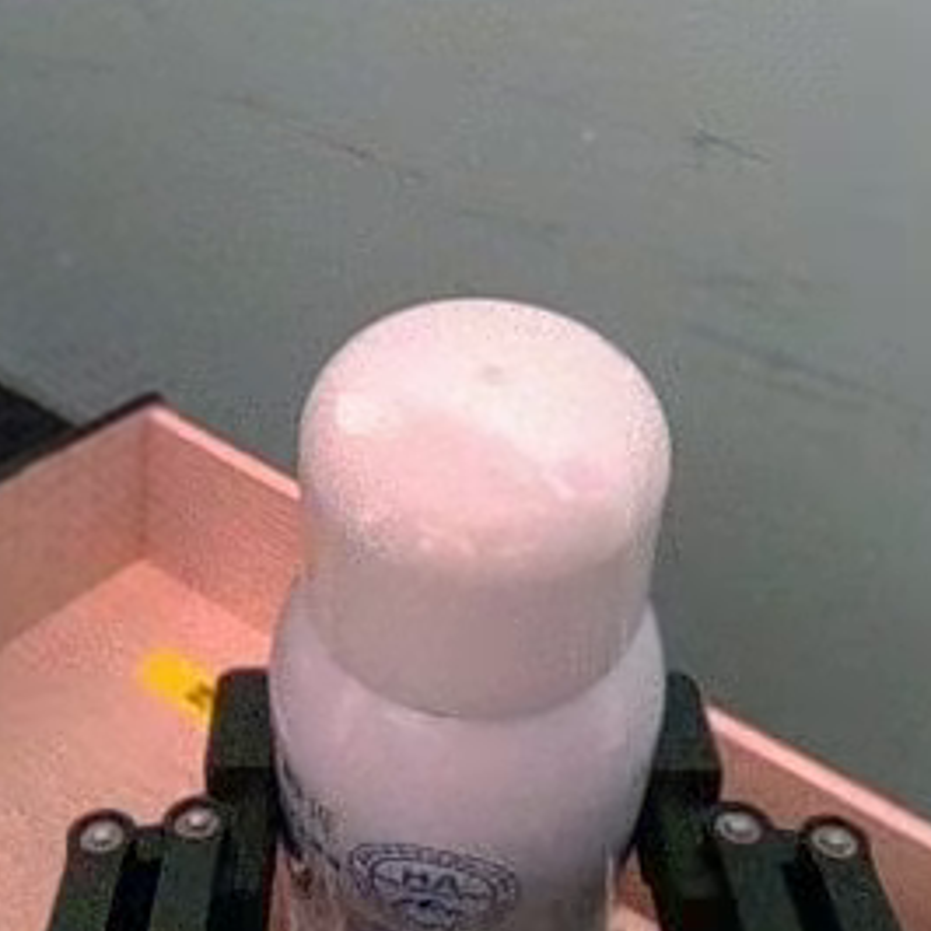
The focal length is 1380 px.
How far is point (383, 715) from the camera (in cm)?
12.6
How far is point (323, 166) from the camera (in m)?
0.493
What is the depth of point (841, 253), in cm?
38.9
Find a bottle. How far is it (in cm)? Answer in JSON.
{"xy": [467, 670], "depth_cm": 11.9}
